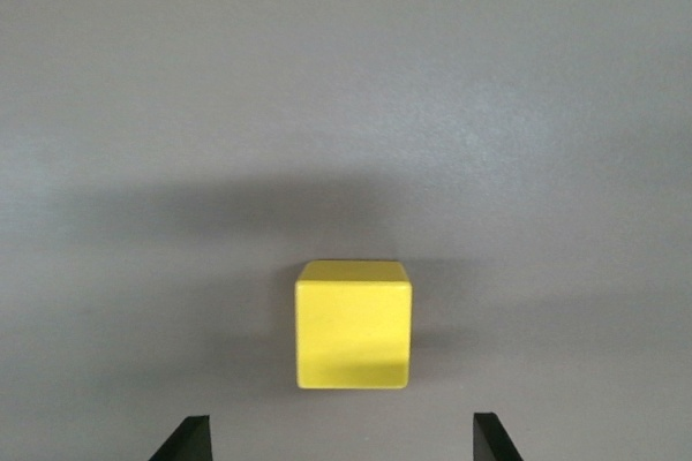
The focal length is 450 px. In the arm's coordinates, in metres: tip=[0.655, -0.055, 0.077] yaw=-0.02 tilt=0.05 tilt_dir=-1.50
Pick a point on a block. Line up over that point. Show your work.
Block: at (352, 324)
Where the gripper would land: (346, 379)
Offset right in the picture ≈ 0.002 m
Offset up in the picture ≈ 0.025 m
Picture right, in the arm's axes = (cos(yaw), sin(yaw)) = (cos(-0.02), sin(-0.02)) = (1.000, -0.020)
Picture up, in the arm's axes = (-sin(yaw), cos(yaw)) = (0.020, 1.000)
Move = offset right · picture right + offset up · picture up = 0.002 · (1.000, -0.020) + 0.025 · (0.020, 1.000) = (0.003, 0.025) m
Goal = tip + move = (0.655, -0.055) + (0.003, 0.025) = (0.658, -0.030) m
Length of the move = √(0.003² + 0.025²) = 0.025 m
Lined up already (within 0.02 m)? 0.025 ≥ 0.02, so no
